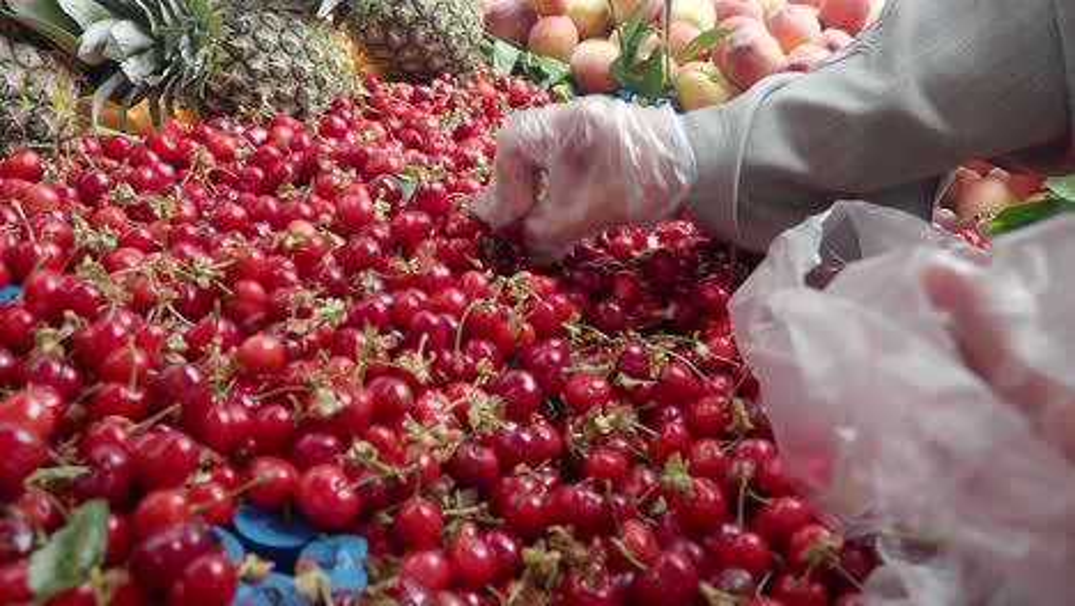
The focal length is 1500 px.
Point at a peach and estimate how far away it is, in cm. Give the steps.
Pixel: (752, 56)
Endpoints: (717, 65), (782, 49)
Size in pixels = √((782 - 717)² + (65 - 49)²) = 67 px
Physical size ≈ 5.4 cm
Depth = focal length · physical size / size in pixels = 1500 · 5.4 / 67 = 120.9 cm
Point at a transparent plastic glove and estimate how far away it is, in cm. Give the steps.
Pixel: (586, 171)
Endpoints: (476, 200), (690, 148)
Size in pixels = √((690 - 476)² + (200 - 148)²) = 220 px
Physical size ≈ 12.5 cm
Depth = focal length · physical size / size in pixels = 1500 · 12.5 / 220 = 85.2 cm
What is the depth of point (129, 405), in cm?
69.3
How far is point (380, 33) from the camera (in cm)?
118.8
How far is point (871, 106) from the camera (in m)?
0.824
